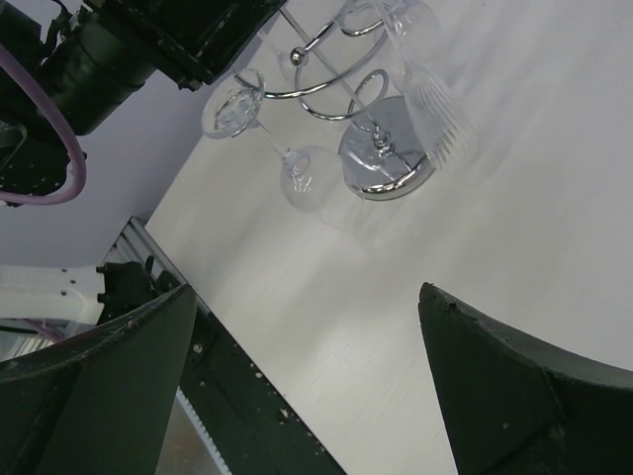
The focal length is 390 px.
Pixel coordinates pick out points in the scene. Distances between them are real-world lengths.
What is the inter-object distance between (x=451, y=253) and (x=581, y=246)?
0.395ft

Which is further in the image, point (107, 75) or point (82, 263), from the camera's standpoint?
point (82, 263)

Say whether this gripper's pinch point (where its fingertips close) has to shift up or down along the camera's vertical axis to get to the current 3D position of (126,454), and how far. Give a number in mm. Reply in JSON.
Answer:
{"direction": "down", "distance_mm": 32}

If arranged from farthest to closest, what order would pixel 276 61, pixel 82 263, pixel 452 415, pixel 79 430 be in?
pixel 82 263 → pixel 276 61 → pixel 452 415 → pixel 79 430

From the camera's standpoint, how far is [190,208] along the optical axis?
2.394 ft

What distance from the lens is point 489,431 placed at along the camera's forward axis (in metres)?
0.092

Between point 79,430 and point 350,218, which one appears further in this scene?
point 350,218

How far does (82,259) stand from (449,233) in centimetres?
74.2

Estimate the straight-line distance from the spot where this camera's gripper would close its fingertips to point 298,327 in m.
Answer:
0.372

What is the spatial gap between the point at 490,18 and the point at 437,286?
359 mm

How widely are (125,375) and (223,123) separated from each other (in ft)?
0.907

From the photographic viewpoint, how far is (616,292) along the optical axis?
336mm

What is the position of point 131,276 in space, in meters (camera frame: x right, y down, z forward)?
(-0.266, 0.051, 0.553)

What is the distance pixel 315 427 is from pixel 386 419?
0.090m

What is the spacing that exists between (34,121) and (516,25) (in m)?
0.528

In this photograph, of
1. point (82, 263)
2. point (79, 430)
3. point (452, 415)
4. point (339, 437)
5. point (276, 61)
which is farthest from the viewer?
point (82, 263)

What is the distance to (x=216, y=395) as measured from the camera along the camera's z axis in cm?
54.3

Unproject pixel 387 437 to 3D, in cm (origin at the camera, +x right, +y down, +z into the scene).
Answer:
(7.4, 20.6, 40.3)

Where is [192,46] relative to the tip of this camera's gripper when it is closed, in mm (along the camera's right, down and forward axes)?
(-84, -158, 124)

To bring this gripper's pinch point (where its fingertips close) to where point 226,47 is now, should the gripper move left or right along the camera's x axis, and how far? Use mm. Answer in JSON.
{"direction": "left", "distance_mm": 63}

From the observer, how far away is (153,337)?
0.357ft

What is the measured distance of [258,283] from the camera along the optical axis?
57.2 centimetres

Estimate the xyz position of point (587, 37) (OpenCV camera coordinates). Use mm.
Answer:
(298, -224, 421)

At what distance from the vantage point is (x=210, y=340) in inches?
22.89

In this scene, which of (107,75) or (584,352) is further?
(584,352)

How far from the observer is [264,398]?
0.498 meters

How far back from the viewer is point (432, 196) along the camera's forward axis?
46.3 cm
